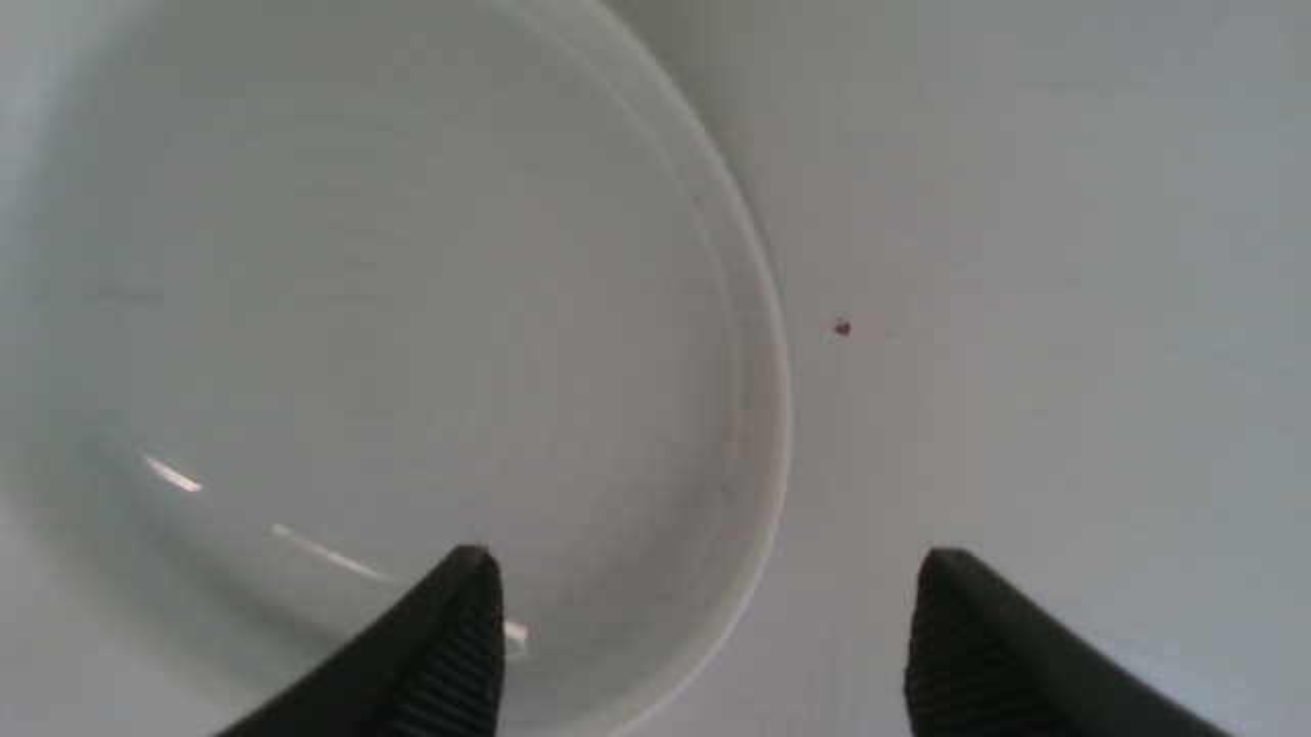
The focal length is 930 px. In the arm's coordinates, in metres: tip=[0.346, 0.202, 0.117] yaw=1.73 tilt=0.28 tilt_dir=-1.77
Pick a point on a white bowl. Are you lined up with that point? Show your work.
White bowl: pixel (394, 334)
Where the gripper would land: (785, 428)
Gap right in the image ≈ -0.085 m
Gap up in the image ≈ 0.016 m
Image right, in the arm's axes = (cos(yaw), sin(yaw)) = (cos(1.73), sin(1.73)) = (-0.159, 0.987)
Image up, in the arm's axes = (-sin(yaw), cos(yaw)) = (-0.987, -0.159)
Move = gap right × image right + gap up × image up = -0.085 × (-0.159, 0.987) + 0.016 × (-0.987, -0.159) = (-0.002, -0.086) m
New position = tip + move = (0.346, 0.202) + (-0.002, -0.086) = (0.344, 0.116) m
Distance to move = √((-0.002)² + (-0.086)²) = 0.086 m
Lined up (within 0.02 m)? 0.086 ≥ 0.02, so no
